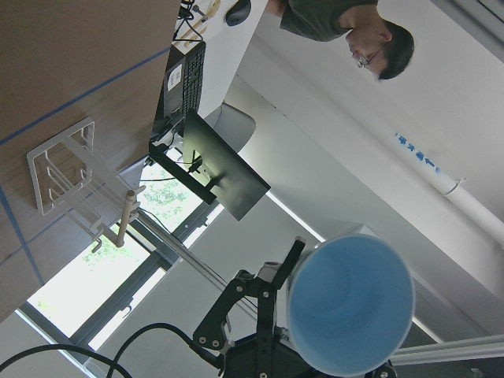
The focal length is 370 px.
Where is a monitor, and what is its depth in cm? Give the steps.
Location: (217, 167)
Opposite edges: (183, 133), (254, 204)
Apparent size = sqrt((254 - 183)^2 + (204 - 133)^2) = 100 px
True size: about 31.6 cm
Depth = focal length * true size / apparent size = 370 * 31.6 / 100 = 116.9 cm
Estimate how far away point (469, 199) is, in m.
2.386
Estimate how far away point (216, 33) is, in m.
1.149
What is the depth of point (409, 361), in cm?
95.7
